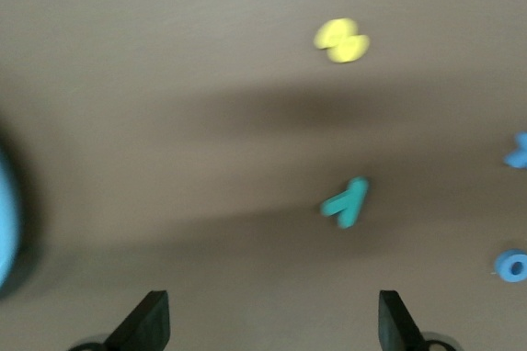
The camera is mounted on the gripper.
In the wrist cam view, is the blue plate @ (x=9, y=194) up or down from where the gripper points, and by how much?
a. up by 0.041 meters
b. down by 0.041 meters
Answer:
a
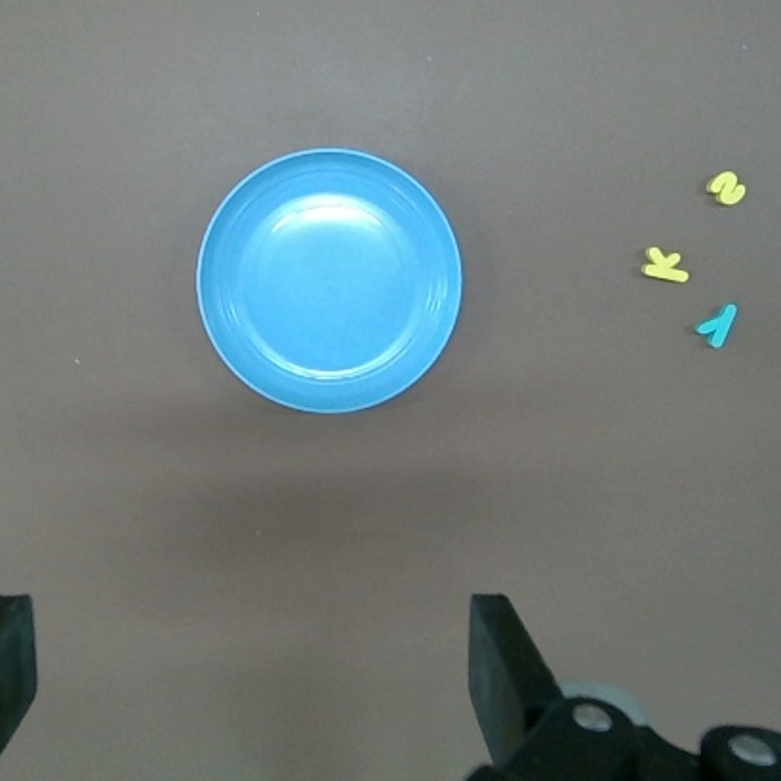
In the wrist cam view, is the blue plate @ (x=330, y=258) up or down from where the gripper points, and by how much?
a. up by 0.083 meters
b. down by 0.083 meters
Answer:
a
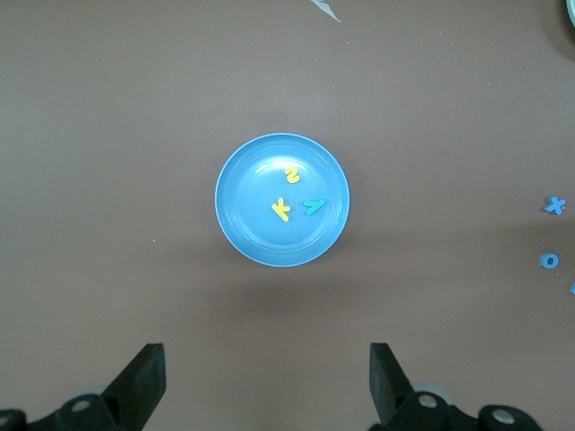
In the wrist cam view, is the blue plate @ (x=282, y=190) up or down from where the gripper points, and by how much?
a. down by 0.073 meters
b. up by 0.073 meters
Answer:
b
